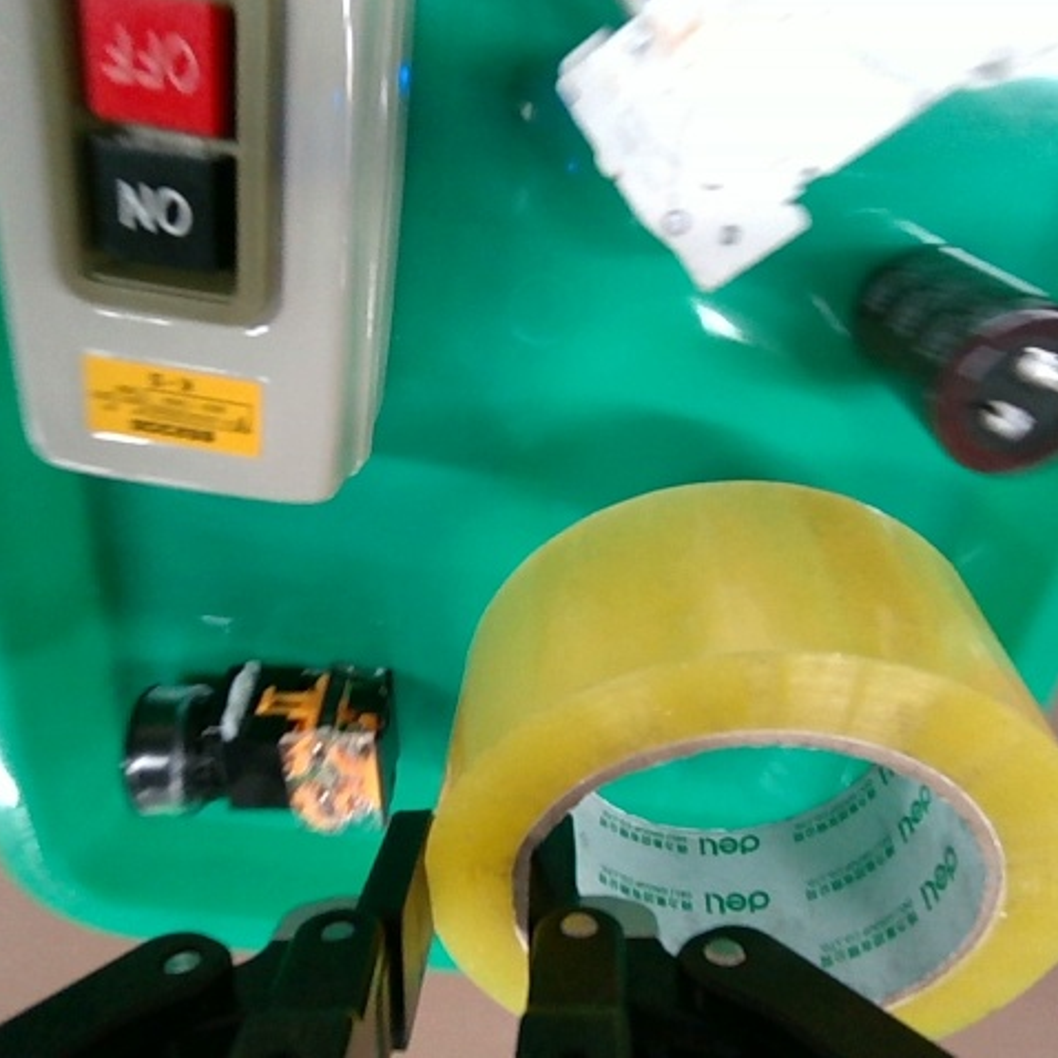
1. Looking at a transparency of this image from the side where it reads correctly, is the black cylindrical capacitor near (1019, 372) to the left or right?
Right.
2. If someone pokes the right side of the tape from the camera's perspective, does it slide closer or farther with respect to the black cylindrical capacitor?
Farther.
3. Which way does the tape travel if it's shoved outward, away from the photo's middle, left or right?
Right.
4. In image coordinates where y increases downward, which object has the bigger y value: the tape or the black cylindrical capacitor?
The tape.
